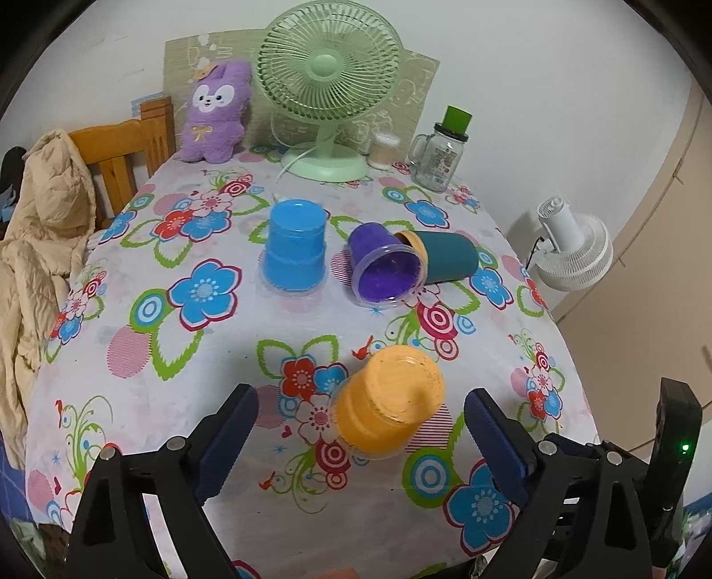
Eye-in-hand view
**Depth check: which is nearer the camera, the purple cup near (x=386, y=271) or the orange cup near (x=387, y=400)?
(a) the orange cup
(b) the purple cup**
a

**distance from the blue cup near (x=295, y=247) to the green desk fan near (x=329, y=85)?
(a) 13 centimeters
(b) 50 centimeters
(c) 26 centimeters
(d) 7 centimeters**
c

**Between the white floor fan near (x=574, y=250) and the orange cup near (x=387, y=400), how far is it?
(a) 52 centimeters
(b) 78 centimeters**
b

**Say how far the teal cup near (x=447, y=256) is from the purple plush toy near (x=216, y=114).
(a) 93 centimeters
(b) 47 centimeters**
b

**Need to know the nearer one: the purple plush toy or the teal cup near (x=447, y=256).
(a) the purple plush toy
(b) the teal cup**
b

